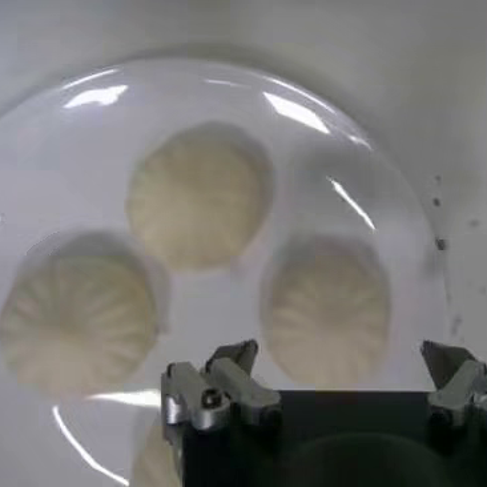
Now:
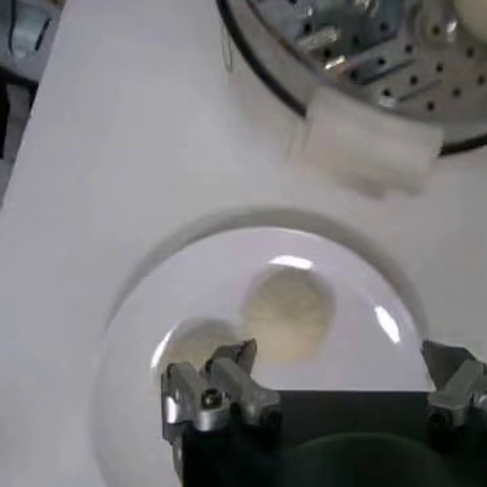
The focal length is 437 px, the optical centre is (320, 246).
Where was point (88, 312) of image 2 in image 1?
out of view
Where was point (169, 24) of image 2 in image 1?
out of view
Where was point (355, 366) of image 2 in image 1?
[292, 269]
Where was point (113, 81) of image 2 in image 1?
out of view
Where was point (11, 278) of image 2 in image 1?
out of view
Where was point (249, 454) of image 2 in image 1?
on the gripper
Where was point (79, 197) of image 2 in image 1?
out of view
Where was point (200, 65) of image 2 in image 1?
out of view
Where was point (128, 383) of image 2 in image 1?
out of view
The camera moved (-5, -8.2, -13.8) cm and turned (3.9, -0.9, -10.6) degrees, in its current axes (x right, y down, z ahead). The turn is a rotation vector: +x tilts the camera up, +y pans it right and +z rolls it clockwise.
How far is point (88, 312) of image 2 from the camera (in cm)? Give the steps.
Same point in image 1: out of view, so can't triangulate
Estimated depth: about 38.5 cm
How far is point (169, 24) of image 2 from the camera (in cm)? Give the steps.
Same point in image 1: out of view, so can't triangulate
Estimated depth: about 41.8 cm
